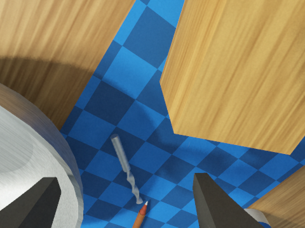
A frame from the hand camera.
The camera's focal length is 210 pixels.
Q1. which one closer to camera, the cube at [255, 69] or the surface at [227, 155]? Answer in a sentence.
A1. Looking at the cube at [255, 69] and the surface at [227, 155], what sits nearer the lens is the cube at [255, 69].

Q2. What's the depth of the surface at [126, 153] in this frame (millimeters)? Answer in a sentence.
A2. Looking through the camera, the surface at [126, 153] is about 178 mm away.

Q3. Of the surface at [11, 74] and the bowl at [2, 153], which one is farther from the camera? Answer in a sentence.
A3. Looking at the bowl at [2, 153] and the surface at [11, 74], the one further back is the bowl at [2, 153].

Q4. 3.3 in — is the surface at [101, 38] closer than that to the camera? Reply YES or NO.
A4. NO

